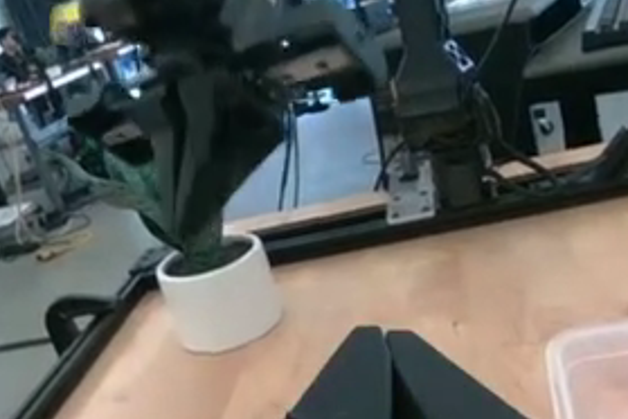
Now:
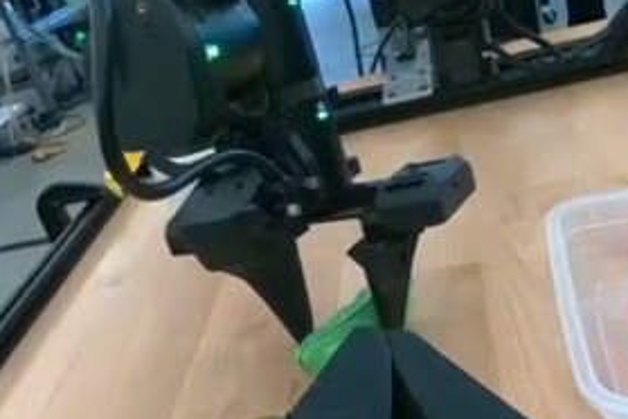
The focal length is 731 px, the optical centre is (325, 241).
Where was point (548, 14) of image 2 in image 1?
[546, 129]
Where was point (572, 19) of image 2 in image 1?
[569, 141]
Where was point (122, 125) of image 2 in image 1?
moved
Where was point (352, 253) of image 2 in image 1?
hidden
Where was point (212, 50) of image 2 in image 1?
moved
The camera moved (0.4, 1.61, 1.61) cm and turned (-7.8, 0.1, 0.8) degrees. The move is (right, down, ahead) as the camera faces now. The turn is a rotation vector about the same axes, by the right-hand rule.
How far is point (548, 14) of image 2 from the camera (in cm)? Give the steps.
Match in image 1: (546, 129)
Lens distortion: small
Corrected for the turn = (546, 129) rotated by (7.8, -0.1, -0.8) degrees = (549, 21)
Disparity in y = 21 - 14 = 7 px, too small to triangulate
Depth ≈ 104.3 cm
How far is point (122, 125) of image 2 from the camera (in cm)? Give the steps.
Match in image 1: it moved, so can't triangulate
Depth ≈ 32.3 cm
